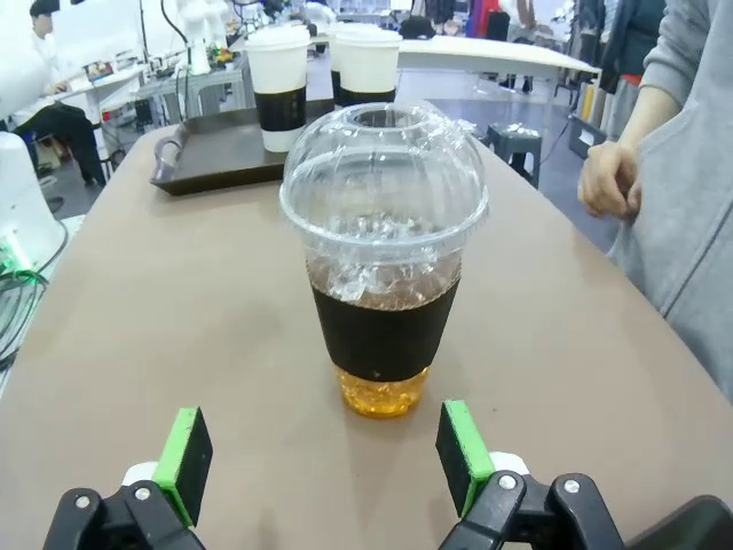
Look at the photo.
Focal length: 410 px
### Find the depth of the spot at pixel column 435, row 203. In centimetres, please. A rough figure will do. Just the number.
15

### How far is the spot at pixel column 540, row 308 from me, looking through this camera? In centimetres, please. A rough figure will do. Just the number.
33

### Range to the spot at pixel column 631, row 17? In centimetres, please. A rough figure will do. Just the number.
171

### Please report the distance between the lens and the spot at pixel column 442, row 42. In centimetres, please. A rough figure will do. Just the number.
181

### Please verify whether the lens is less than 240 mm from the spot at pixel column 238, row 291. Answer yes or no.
no

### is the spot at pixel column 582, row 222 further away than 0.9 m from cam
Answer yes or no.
yes

